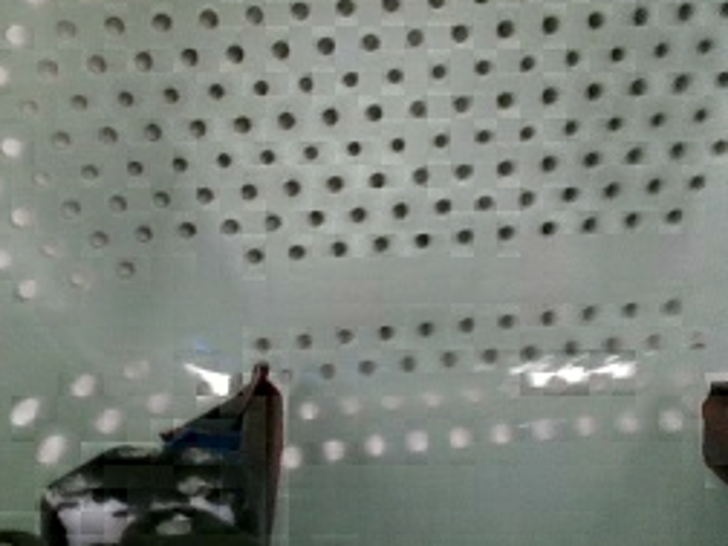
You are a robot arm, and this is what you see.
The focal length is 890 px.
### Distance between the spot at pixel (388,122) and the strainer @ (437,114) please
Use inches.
0.4 inches

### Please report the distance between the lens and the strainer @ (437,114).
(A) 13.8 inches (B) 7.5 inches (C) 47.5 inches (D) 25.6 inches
B

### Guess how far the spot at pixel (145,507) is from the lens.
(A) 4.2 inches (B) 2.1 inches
A

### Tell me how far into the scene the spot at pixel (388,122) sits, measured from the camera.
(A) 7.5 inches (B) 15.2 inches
A

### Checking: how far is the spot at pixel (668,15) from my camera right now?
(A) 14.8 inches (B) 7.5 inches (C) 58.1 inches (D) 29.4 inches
B

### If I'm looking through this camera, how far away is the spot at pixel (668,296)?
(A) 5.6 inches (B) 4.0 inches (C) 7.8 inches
C

